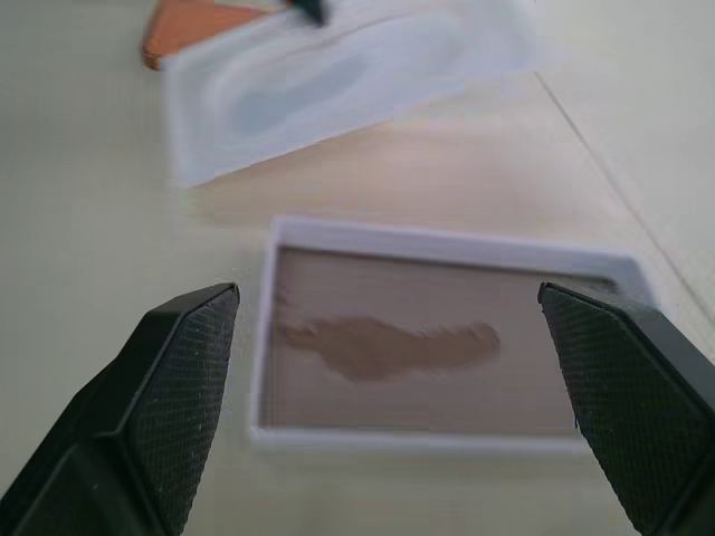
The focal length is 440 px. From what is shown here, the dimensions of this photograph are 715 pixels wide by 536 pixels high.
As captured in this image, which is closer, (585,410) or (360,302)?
(585,410)

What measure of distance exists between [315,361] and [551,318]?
106mm

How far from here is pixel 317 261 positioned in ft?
0.69

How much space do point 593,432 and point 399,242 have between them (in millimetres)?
153

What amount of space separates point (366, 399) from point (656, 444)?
0.12m

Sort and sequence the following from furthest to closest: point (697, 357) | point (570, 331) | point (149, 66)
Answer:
point (149, 66) → point (570, 331) → point (697, 357)

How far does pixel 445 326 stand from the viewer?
0.20 metres

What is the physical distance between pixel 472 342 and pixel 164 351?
6.18 inches

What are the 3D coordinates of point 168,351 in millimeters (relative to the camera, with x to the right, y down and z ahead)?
(-27, 12, 65)

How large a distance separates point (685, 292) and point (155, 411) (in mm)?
285

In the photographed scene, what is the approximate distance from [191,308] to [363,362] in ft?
0.39

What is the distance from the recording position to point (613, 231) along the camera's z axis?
26.6cm

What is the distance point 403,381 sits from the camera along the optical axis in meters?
0.18

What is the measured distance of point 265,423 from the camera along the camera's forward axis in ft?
0.52

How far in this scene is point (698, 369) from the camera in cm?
6.1

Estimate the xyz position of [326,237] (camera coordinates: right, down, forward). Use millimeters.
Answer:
(-12, -15, 218)

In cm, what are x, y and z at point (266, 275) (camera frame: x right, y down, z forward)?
(-3.9, 0.4, 20.1)

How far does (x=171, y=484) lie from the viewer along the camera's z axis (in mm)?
65

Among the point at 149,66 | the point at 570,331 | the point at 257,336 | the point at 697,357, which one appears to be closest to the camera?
the point at 697,357

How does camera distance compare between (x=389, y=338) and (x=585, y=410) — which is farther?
(x=389, y=338)

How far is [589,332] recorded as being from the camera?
8.0 cm

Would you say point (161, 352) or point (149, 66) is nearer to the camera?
point (161, 352)

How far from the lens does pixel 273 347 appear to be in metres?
0.18
